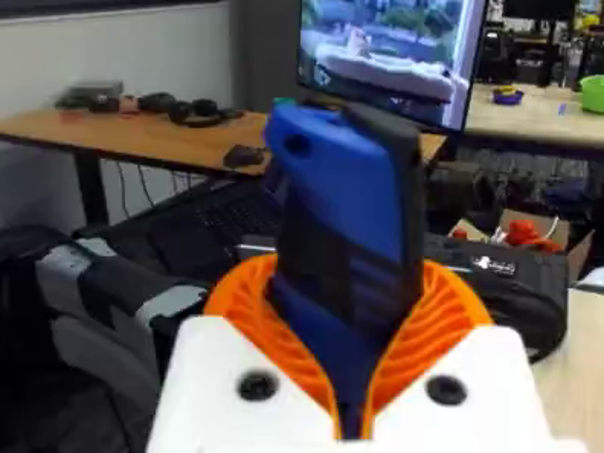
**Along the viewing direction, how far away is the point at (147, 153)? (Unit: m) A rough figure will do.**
Roughly 1.9 metres

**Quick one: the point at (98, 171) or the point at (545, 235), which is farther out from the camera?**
The point at (98, 171)

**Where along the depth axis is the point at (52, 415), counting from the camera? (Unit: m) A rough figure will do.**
Roughly 2.1 metres

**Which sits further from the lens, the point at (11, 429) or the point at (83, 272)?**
The point at (11, 429)

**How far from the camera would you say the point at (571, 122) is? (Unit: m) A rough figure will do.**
Roughly 2.2 metres

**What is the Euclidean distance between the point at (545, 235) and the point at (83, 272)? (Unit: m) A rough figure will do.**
Roughly 1.0 metres

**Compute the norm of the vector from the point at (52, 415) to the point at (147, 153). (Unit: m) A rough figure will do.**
Roughly 1.0 metres

